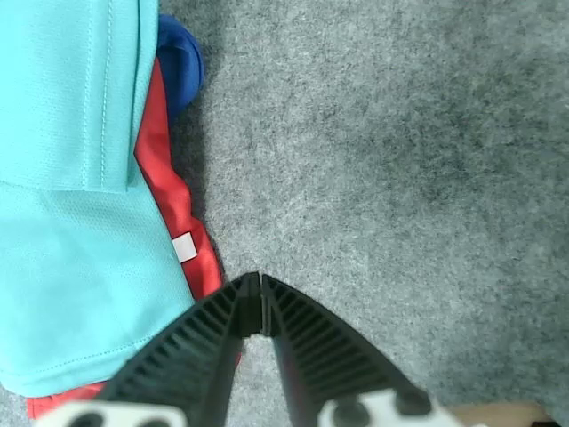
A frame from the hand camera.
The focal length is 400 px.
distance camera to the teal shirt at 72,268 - 189 millimeters.
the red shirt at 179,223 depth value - 204 millimeters.
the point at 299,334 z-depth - 99 millimeters.
